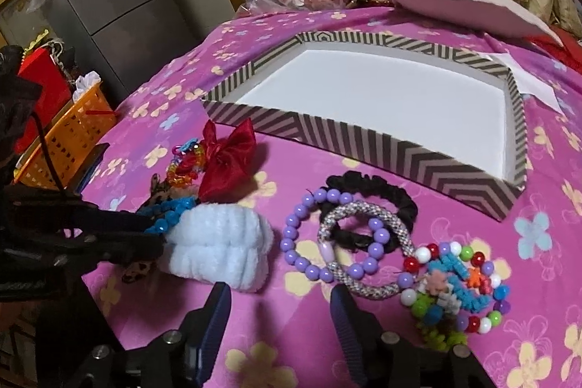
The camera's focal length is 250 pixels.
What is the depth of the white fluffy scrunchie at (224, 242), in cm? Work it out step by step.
True size ~ 4.9 cm
Edge pixels: (209, 282), (227, 204)
Size in pixels = sqrt((227 - 209)**2 + (282 - 204)**2) = 80 px
Distance from the camera = focal length * true size / size in pixels = 250 * 4.9 / 80 = 15.3 cm
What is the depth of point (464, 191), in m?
0.133
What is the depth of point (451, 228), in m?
0.138
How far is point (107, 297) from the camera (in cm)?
19.7
